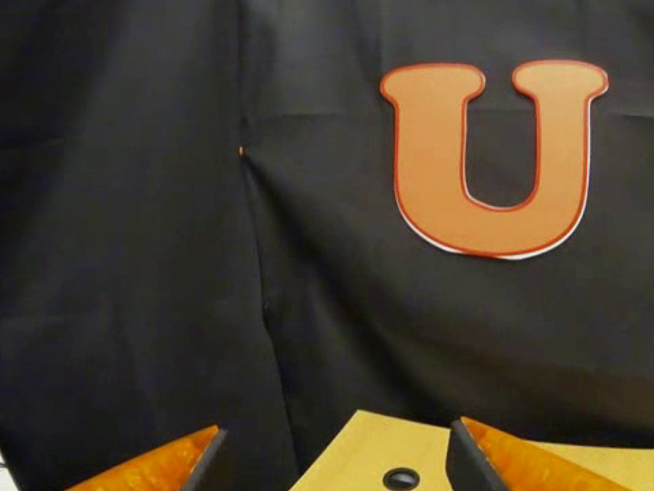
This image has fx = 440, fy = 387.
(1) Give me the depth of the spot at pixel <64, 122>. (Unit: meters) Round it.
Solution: 0.57 m
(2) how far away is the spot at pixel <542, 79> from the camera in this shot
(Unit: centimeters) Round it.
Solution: 44 cm
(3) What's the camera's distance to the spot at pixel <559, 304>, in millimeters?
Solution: 490 mm
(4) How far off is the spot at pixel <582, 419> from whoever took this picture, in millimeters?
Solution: 506 mm
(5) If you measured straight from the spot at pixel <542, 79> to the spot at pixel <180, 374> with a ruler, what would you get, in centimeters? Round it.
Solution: 80 cm
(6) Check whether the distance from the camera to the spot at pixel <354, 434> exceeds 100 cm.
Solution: no
